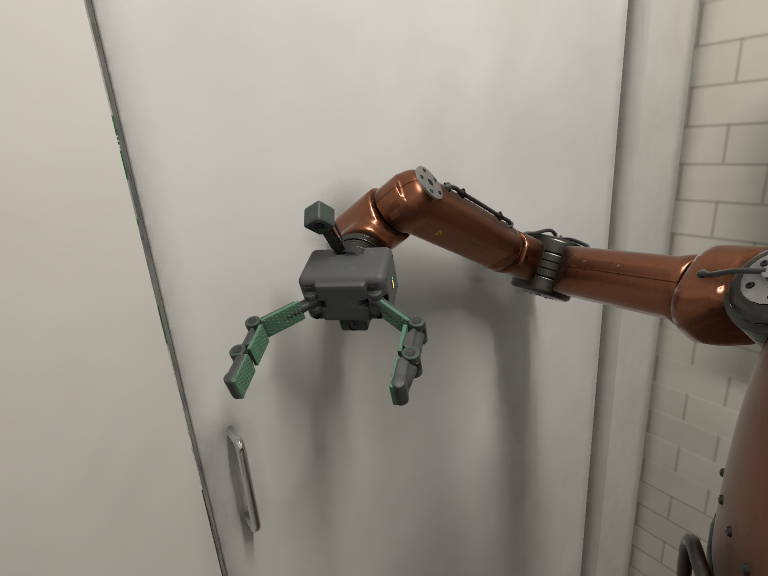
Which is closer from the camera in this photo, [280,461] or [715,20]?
[280,461]

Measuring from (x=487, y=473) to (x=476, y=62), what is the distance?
79.0 centimetres

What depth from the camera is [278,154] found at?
0.56 metres

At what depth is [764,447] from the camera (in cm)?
28.1

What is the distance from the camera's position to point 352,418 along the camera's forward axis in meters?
0.72

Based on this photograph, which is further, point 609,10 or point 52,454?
point 609,10

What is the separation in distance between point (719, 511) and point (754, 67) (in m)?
0.99

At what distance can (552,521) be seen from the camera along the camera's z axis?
47.10 inches

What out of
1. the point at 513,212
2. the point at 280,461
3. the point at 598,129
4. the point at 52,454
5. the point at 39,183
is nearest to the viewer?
the point at 39,183

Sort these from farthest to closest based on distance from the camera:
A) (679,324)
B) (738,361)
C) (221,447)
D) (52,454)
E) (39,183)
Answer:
(738,361)
(221,447)
(679,324)
(52,454)
(39,183)

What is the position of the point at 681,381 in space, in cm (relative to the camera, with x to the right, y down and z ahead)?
(78.0, 24.5, 121.0)

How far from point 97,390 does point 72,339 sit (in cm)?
5.9

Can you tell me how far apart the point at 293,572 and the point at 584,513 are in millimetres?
932

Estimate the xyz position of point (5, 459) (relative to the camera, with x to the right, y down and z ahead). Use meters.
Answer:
(-0.356, 0.161, 0.434)

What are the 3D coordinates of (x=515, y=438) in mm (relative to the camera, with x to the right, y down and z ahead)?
(288, 329, 1009)

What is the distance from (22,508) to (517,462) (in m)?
0.89

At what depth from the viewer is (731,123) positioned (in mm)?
993

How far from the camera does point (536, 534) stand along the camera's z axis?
3.808 feet

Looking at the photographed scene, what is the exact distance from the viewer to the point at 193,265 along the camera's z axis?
53.4 centimetres

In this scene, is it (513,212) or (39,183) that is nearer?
(39,183)

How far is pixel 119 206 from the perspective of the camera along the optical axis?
1.454 ft

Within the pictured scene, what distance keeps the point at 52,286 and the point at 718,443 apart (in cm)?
143.1

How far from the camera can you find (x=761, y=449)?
0.933ft
